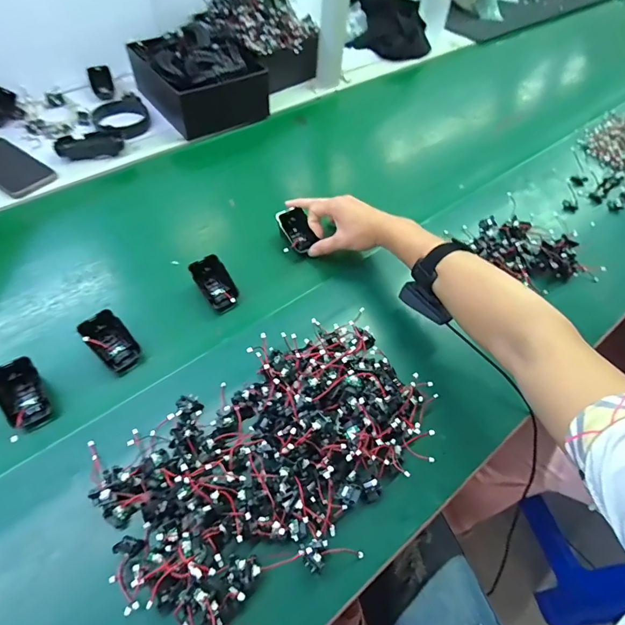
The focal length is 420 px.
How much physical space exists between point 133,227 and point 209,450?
88.5 centimetres

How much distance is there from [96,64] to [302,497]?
903 millimetres

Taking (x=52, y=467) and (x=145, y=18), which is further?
(x=145, y=18)

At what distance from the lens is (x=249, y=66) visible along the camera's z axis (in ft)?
2.668

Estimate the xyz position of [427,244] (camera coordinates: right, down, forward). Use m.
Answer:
(0.138, -0.081, 0.501)

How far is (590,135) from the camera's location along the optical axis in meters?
0.862

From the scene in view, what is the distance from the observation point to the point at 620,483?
0.914 feet

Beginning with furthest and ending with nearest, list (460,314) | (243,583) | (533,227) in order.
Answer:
(533,227)
(460,314)
(243,583)

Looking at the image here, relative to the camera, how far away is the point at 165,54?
75.1 centimetres

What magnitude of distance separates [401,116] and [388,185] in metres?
0.223

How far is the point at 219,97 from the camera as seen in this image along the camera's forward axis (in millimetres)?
754

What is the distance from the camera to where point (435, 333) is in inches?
23.03

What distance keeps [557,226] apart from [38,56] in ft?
3.227

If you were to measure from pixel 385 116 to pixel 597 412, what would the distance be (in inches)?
45.14

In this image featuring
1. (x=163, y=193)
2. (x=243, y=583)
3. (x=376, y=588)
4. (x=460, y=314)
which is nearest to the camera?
(x=243, y=583)

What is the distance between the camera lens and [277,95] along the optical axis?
3.020ft

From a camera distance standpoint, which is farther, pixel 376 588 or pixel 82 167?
pixel 82 167

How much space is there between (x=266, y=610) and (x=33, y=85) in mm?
945

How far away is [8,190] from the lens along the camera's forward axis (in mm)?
650

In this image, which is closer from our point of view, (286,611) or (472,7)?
(286,611)

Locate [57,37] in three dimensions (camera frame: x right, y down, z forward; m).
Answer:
(-0.478, -0.517, 0.795)

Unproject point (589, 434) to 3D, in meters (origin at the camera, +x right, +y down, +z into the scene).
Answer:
(0.203, 0.090, 0.305)

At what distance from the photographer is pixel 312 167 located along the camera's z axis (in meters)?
1.176
